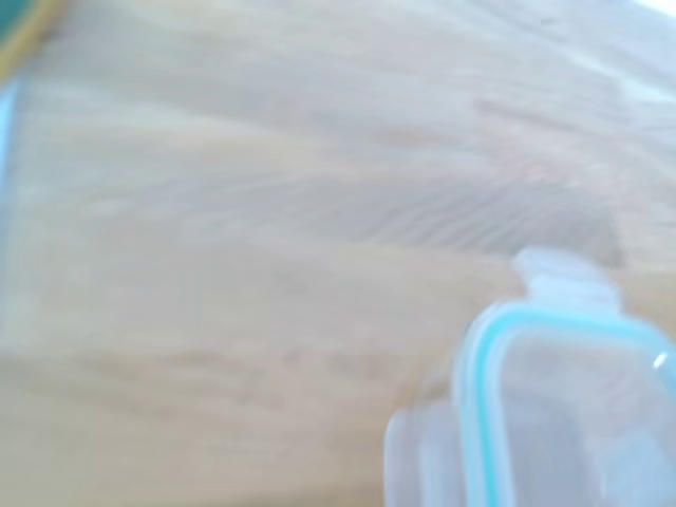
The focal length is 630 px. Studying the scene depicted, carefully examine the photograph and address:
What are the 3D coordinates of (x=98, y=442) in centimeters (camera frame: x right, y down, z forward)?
(-7.9, 5.9, 20.4)

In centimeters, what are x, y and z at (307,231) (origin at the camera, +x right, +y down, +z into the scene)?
(-1.7, -1.1, 27.8)

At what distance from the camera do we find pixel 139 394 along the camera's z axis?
216 mm

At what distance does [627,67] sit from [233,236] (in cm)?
37.7

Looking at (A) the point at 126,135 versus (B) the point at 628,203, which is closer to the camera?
(A) the point at 126,135

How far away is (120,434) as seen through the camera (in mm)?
208

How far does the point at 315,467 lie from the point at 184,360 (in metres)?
0.06

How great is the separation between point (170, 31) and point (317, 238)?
0.11 metres

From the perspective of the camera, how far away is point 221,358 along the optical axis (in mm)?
235

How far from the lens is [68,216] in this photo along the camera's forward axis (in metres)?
0.23

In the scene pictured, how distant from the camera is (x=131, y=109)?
25.6 cm

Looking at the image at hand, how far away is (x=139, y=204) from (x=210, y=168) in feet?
0.12

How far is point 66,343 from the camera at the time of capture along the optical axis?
0.21m

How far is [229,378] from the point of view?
0.768 feet

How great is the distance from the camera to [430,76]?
363mm

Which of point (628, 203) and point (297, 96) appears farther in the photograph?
point (628, 203)

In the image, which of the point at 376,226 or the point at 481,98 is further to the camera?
the point at 481,98
